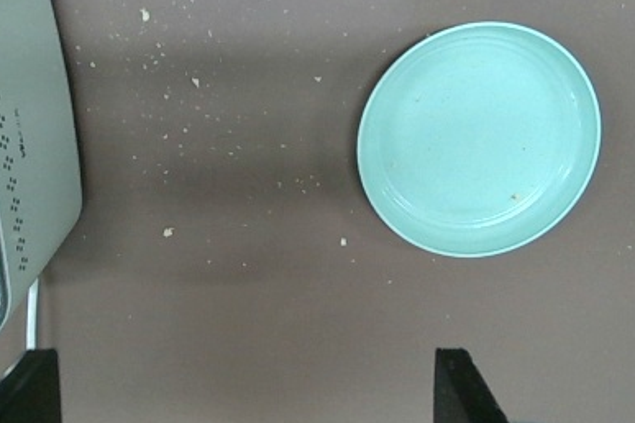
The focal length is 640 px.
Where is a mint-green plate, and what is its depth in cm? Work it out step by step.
Pixel: (478, 138)
Edges: (358, 140), (599, 140)
Size in the image = 599 - 358 = 241 px
Real size ~ 19.9 cm
Distance = focal length * real size / size in the image = 640 * 19.9 / 241 = 52.8 cm
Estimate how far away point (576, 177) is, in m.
0.531
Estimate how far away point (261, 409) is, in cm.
59.9
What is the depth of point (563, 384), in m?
0.602
